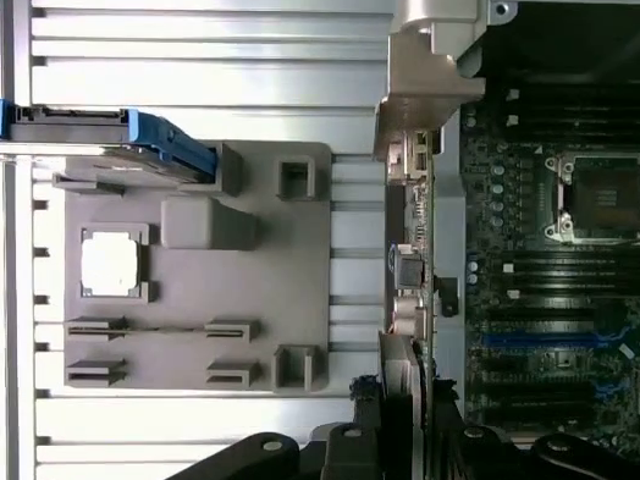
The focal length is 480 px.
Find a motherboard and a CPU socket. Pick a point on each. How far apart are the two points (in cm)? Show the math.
Motherboard: at (618, 244), depth ≈ 39.3 cm
CPU socket: at (605, 192), depth ≈ 39.1 cm
Gap in the image plane ≈ 4.5 cm
Depth gap = 39.3 − 39.1 = 0.2 cm
Straight-line distance = √(gap in the image plane² + depth gap²) = √(4.5² + 0.2²) = 4.5 cm
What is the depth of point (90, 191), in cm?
36.9
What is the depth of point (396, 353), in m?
0.148
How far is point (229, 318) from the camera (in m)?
0.397
